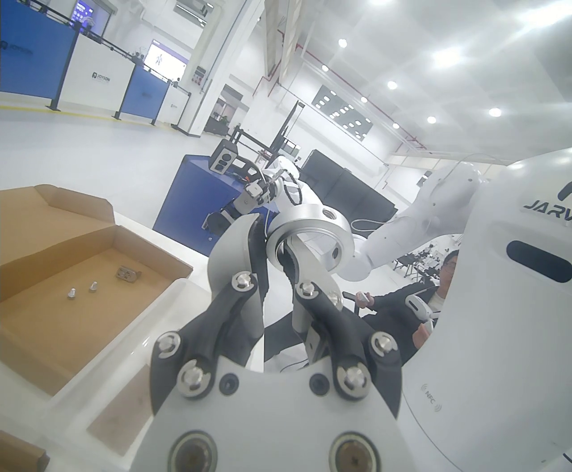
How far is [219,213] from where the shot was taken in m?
0.43

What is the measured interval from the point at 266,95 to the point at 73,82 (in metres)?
4.94

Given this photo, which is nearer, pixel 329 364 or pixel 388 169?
pixel 329 364

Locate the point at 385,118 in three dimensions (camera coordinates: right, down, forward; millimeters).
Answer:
(3308, -3559, 6343)

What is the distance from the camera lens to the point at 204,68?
513.7cm

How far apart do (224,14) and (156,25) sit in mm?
1755

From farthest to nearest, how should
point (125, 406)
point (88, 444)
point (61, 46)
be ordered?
point (61, 46)
point (125, 406)
point (88, 444)

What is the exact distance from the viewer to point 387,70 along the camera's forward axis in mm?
4791

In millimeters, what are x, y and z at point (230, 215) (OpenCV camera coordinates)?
(-95, -42, 444)

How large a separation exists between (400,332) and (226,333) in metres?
1.24

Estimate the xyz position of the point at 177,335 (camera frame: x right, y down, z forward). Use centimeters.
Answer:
(-3.5, 3.5, 7.4)

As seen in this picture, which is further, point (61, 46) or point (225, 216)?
point (61, 46)

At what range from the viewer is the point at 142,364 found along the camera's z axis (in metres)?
0.35

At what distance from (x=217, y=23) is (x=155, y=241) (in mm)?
6527

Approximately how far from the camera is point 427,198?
441 millimetres

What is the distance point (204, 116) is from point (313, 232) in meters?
6.81

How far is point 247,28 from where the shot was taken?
485.2 cm

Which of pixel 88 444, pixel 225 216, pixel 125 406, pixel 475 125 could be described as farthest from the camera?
pixel 475 125

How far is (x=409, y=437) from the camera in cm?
28.2

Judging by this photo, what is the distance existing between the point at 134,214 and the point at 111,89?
3.32 m

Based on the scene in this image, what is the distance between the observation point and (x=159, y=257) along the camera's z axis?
52.9 centimetres

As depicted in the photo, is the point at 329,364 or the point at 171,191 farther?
the point at 171,191

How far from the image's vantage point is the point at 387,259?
53.9cm
